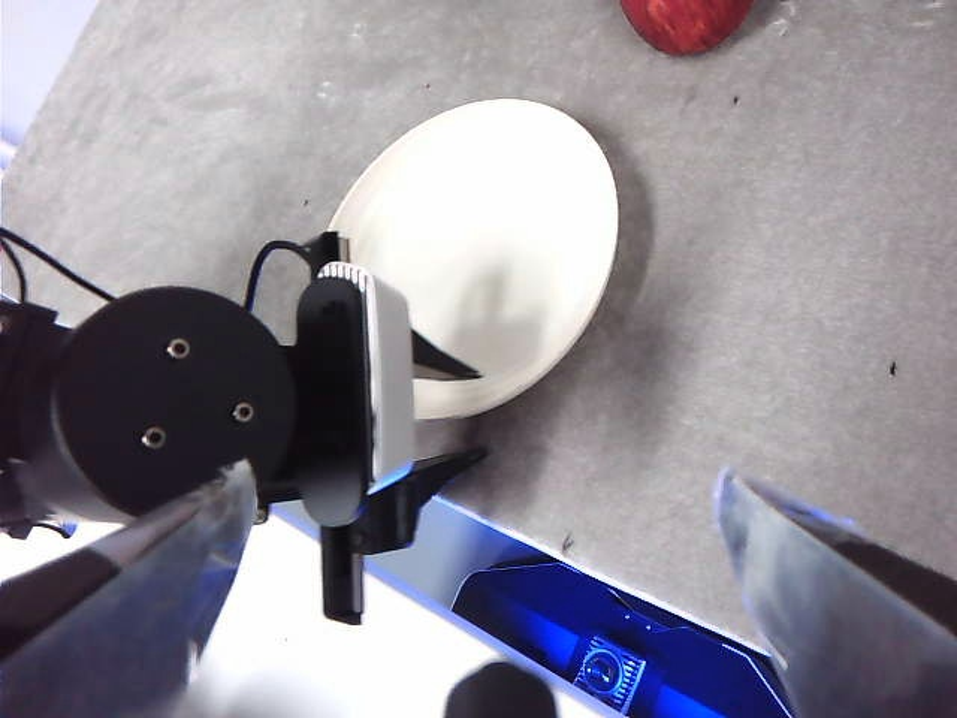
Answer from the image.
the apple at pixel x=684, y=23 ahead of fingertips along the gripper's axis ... 0.26 m
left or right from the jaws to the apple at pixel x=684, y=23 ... Right
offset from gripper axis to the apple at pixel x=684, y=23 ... 0.10 m to the right / 0.11 m up
